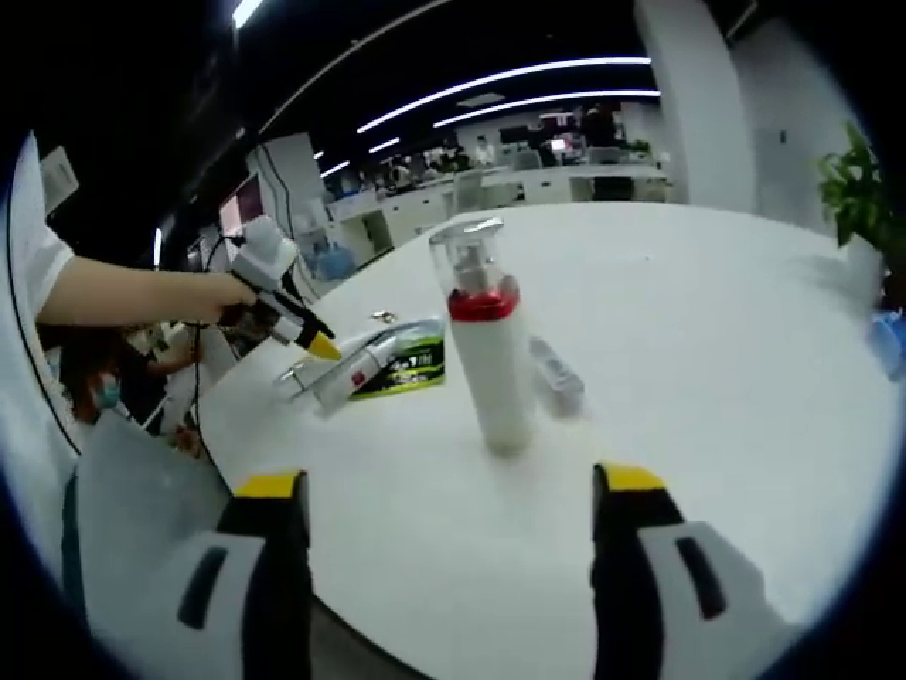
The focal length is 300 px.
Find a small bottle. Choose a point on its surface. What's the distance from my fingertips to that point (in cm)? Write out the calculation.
Where the fingertips would meet: pixel (474, 460), depth ≈ 12.8 cm
Small bottle: pixel (483, 293), depth ≈ 15.8 cm
Ahead = object depth - fingertip depth = 15.8 - 12.8 = 3.0 cm
Right of the fingertips ≈ 0.7 cm
Down from the fingertips ≈ -8.0 cm
Total distance = √(ahead² + right² + down²) = √(3.0² + 0.7² + (-8.0)²) = 8.6 cm
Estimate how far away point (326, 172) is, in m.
4.595
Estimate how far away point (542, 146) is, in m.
3.616
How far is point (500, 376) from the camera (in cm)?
17.7
